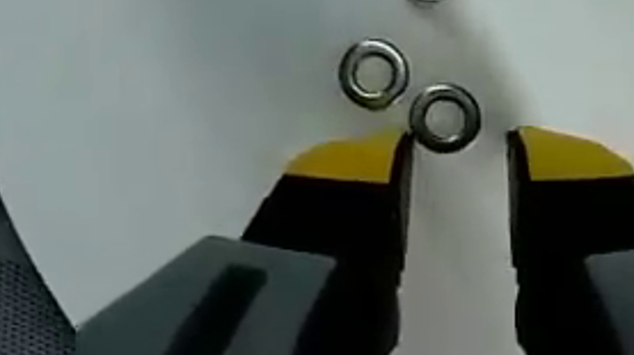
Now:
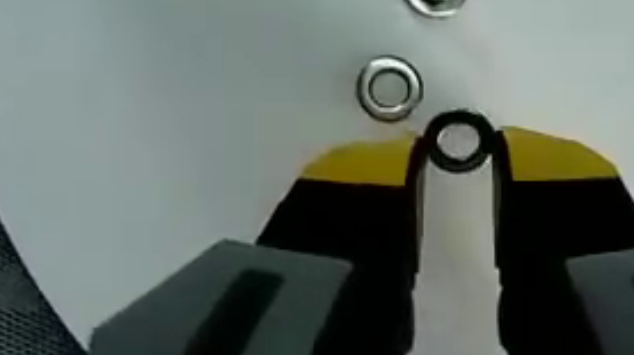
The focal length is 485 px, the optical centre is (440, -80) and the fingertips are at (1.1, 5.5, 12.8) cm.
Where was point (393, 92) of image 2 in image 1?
[377, 77]
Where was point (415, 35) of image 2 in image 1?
[405, 19]
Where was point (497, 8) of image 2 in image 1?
out of view
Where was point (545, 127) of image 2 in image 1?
[559, 125]
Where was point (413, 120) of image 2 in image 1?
[398, 107]
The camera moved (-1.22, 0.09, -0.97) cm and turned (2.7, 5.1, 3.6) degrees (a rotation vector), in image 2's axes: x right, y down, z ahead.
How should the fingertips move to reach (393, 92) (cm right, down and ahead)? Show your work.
Same point in image 1: (377, 77)
Lens distortion: small
Without the rotation = (377, 77) rotated by (-2.7, -5.1, -3.6) degrees = (342, 110)
Disparity in x = 342 - 393 = -51 px
Pixels from centre = 342 - 440 = -98 px
Depth = (focal length · move right - pixels from centre · move ahead) / disparity = (485 · (-1.22) - (-98) · (-0.97)) / (-51) = (-591.7 - 95.06) / (-51) = -686.76 / (-51) = 13.5 cm
Right of the camera ≈ -1.4 cm
Down from the camera ≈ 5.0 cm
Offset = (right, down, depth) - fingertips = (-1.4, 5.0, 13.5) - (1.1, 5.5, 12.8) = (-2.5, -0.5, 0.7) cm
Would closing now pinch that exact spot? maybe
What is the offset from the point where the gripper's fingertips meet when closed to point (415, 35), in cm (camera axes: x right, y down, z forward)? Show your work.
Same point in image 1: (405, 19)
Lens distortion: small
Without the rotation = (405, 19) rotated by (-2.7, -5.1, -3.6) degrees = (368, 48)
Disparity in x = 368 - 415 = -47 px
Pixels from centre = 368 - 440 = -72 px
Depth = (focal length · move right - pixels from centre · move ahead) / disparity = (485 · (-1.22) - (-72) · (-0.97)) / (-47) = (-591.7 - 69.84) / (-47) = -661.54 / (-47) = 14.1 cm
Right of the camera = (x - centre x) · depth / focal length = (415 - 440) · 14.1 / 485 = -0.7 cm
Down from the camera = (y - centre y) · depth / focal length = (35 - (-80)) · 14.1 / 485 = 3.3 cm
Offset = (right, down, depth) - fingertips = (-0.7, 3.3, 14.1) - (1.1, 5.5, 12.8) = (-1.8, -2.2, 1.3) cm
Would closing now pinch that exact spot? no
